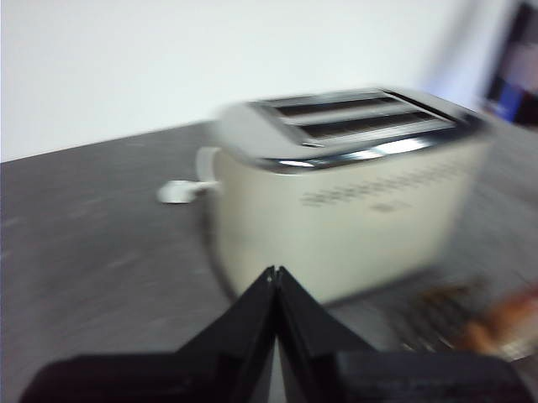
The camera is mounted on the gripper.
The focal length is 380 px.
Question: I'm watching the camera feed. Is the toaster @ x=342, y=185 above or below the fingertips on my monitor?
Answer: above

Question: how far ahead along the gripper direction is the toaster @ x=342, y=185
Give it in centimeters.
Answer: 16.1 centimeters

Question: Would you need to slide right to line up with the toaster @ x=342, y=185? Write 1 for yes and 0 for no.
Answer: 1

